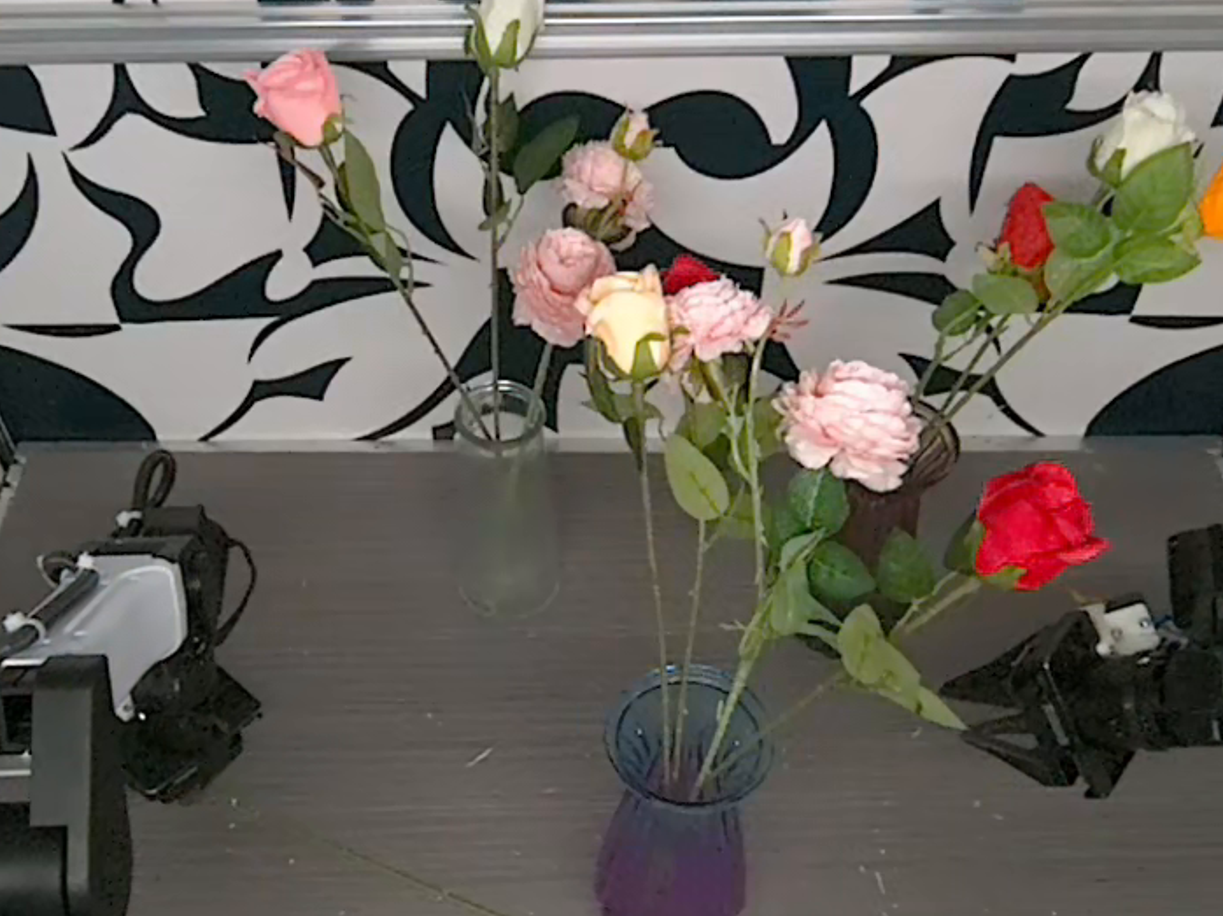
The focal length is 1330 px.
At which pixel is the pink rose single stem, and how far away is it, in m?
(347, 176), 0.891 m
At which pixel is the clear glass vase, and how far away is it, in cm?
(505, 486), 104.7 cm
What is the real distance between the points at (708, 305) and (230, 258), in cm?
56.6
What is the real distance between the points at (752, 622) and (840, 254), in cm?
50.0
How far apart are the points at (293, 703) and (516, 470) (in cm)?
26.8
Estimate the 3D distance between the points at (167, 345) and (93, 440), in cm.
13.8
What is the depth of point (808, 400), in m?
0.695
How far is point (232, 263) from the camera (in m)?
1.141
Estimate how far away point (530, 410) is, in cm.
99.7
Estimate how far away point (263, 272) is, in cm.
114.4
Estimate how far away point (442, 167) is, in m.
1.071
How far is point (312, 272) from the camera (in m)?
1.145
